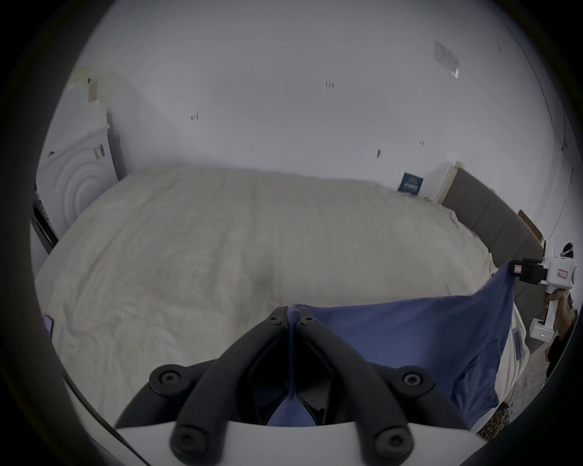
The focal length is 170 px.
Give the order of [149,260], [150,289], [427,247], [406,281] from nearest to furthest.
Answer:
[150,289] → [149,260] → [406,281] → [427,247]

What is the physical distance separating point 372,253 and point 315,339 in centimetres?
43.4

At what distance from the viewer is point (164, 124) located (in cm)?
64.2

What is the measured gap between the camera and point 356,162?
2.755 ft

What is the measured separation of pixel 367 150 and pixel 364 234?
1.826ft

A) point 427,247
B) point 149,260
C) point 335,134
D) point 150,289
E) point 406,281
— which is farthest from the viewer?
point 335,134

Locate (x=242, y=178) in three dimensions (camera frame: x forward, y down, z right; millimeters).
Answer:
(697, -237, -215)

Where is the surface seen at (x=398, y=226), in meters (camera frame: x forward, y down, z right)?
(0.576, -0.028, 0.406)

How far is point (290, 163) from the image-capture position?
0.84m

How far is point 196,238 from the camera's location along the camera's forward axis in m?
0.40

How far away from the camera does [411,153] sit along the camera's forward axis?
2.571ft

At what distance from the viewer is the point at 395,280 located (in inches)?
15.08

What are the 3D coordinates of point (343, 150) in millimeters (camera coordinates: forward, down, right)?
(799, -429, 267)

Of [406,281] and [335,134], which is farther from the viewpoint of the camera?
[335,134]

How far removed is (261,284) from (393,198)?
2.537 feet

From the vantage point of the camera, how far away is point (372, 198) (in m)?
0.72

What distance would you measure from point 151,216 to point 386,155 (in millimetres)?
1114

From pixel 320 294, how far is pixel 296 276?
64 millimetres

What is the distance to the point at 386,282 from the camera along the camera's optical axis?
376 millimetres

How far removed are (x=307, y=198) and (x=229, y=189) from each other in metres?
0.30

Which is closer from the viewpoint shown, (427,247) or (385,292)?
(385,292)

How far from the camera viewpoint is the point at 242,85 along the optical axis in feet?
1.88

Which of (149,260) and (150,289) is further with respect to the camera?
(149,260)
